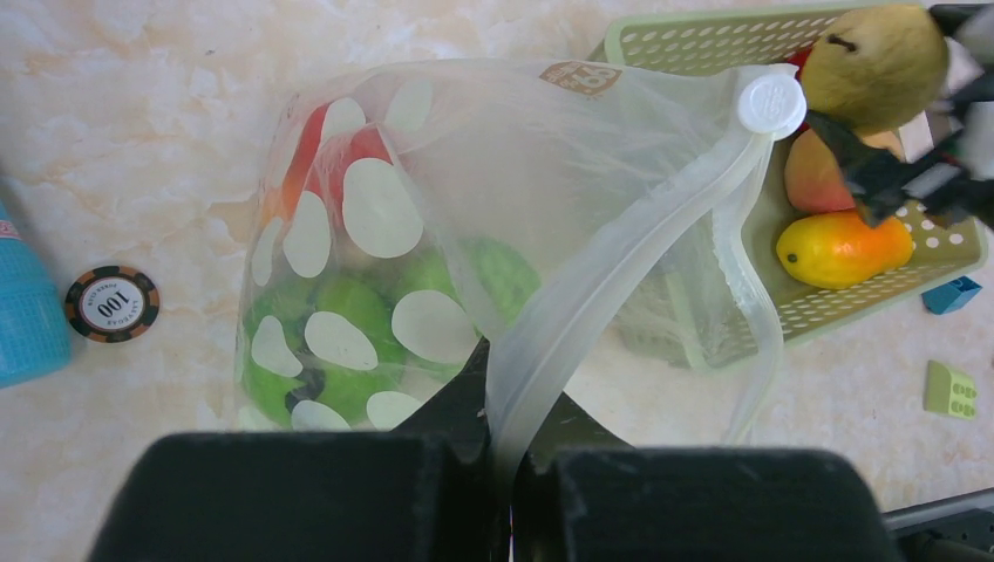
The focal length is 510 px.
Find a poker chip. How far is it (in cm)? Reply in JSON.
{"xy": [113, 305], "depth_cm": 25.7}
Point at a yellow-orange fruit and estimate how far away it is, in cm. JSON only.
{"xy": [842, 248], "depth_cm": 37.0}
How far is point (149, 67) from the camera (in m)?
0.27
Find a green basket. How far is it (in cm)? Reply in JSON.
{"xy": [703, 41], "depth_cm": 33.5}
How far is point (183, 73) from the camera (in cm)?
27.9
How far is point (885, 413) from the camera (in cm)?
44.7
